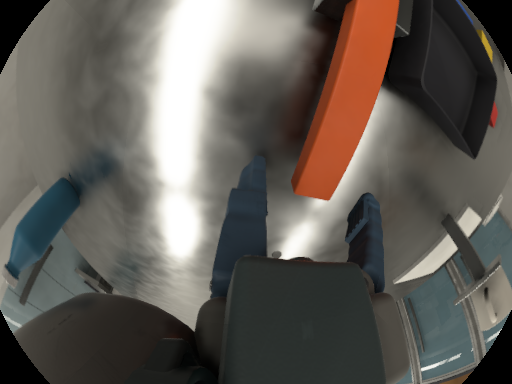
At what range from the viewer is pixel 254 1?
0.069 meters

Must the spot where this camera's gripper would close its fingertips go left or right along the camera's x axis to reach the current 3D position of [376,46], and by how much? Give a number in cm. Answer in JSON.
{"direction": "right", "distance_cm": 6.3}

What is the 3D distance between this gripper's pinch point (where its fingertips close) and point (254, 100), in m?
0.063

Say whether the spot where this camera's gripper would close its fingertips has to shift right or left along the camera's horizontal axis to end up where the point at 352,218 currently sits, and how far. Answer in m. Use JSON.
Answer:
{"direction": "right", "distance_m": 0.080}

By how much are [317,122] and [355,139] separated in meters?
0.026

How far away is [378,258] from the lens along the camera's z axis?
75 millimetres

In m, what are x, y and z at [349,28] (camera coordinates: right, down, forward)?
(0.051, -0.088, 0.051)

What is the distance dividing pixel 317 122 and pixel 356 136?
0.026 m

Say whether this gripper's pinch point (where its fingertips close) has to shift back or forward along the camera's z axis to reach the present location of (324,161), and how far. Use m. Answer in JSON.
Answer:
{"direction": "back", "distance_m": 0.051}

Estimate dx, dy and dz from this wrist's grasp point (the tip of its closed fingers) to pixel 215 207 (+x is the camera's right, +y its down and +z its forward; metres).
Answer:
(-0.051, 0.034, 0.039)

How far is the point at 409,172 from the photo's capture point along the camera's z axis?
15.0 centimetres

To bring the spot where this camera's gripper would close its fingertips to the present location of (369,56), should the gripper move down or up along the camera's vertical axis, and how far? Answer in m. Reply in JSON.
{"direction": "up", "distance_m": 0.059}

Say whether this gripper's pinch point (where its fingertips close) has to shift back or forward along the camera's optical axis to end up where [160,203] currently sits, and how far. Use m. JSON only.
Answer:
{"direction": "forward", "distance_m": 0.039}

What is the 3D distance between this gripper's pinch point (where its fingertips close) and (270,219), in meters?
0.069

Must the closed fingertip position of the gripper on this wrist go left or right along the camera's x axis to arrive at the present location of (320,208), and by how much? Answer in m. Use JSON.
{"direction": "right", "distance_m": 0.069}

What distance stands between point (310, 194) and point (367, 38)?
110mm

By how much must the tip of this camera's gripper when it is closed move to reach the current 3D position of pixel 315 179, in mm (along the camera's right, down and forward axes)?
(34, 8, -42)

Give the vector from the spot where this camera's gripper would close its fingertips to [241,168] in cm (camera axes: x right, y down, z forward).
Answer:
(-1.9, -0.5, 0.9)

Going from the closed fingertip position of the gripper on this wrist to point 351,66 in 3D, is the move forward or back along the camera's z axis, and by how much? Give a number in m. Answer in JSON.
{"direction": "back", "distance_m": 0.086}

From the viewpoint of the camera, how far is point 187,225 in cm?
20.9
